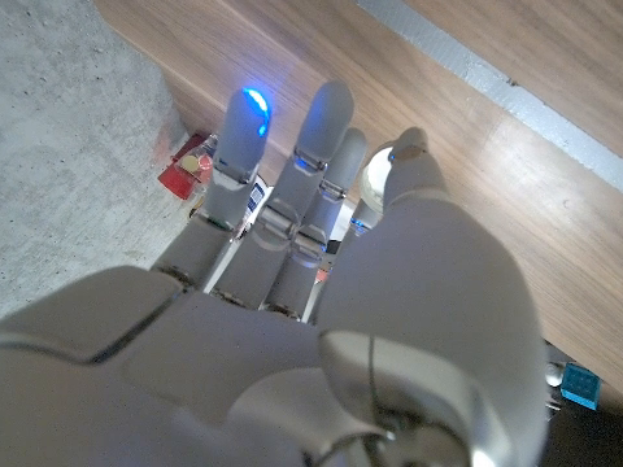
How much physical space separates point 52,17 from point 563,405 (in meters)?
1.249

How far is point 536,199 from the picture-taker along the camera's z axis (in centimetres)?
23.6

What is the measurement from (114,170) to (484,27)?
2.223 ft

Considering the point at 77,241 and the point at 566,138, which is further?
the point at 77,241

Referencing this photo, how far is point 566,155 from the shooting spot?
0.636ft

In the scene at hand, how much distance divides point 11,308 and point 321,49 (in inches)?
28.18

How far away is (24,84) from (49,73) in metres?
0.034

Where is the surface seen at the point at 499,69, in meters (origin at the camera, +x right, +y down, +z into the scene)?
(0.121, -0.098, 0.179)

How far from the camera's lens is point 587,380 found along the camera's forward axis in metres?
0.517

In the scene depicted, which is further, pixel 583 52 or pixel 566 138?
pixel 566 138

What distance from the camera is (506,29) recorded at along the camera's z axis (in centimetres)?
16.1

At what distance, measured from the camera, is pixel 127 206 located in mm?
724

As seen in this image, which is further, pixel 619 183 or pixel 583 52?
pixel 619 183

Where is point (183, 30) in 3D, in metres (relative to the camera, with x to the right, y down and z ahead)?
(-0.143, -0.212, 0.343)

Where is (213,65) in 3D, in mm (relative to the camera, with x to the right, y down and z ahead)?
(-116, -187, 361)

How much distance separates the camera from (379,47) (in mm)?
217

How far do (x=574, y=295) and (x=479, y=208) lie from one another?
156 mm

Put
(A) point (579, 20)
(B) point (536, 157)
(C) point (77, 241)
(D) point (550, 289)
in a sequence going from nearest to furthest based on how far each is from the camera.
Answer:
(A) point (579, 20)
(B) point (536, 157)
(D) point (550, 289)
(C) point (77, 241)

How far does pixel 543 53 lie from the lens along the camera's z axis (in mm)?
159

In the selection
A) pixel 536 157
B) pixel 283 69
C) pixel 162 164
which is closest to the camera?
pixel 536 157

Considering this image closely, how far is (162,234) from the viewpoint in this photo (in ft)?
3.123

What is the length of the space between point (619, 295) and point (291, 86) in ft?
1.273

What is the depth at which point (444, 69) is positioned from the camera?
0.200 metres
